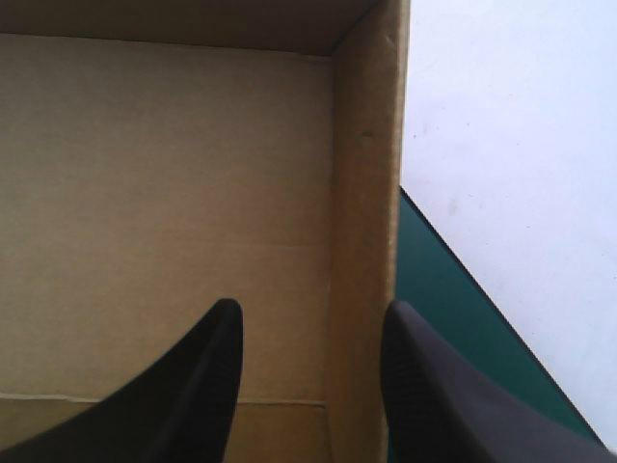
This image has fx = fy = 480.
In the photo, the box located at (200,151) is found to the left of the gripper.
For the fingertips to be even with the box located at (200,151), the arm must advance 0.121 meters.
